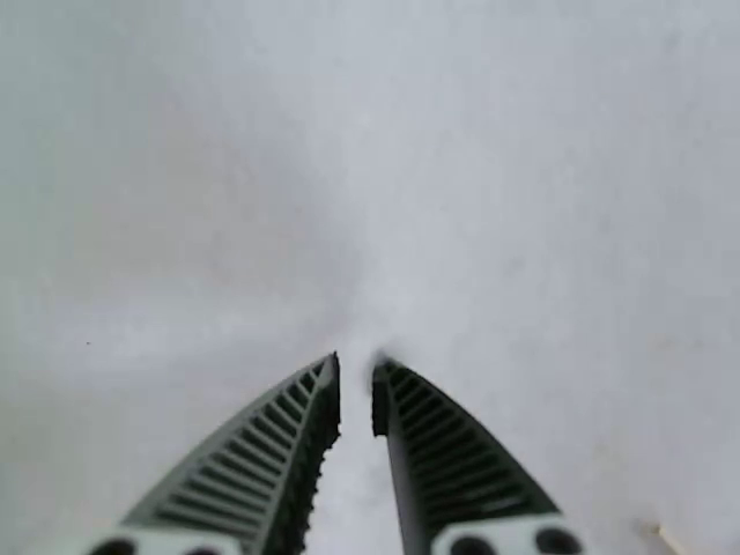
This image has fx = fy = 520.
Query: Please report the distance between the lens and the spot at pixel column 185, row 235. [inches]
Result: 5.5 in
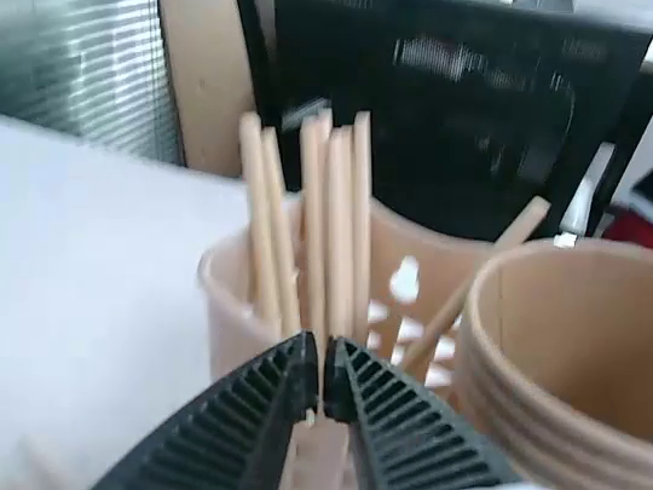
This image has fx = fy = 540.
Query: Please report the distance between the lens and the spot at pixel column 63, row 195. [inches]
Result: 18.5 in
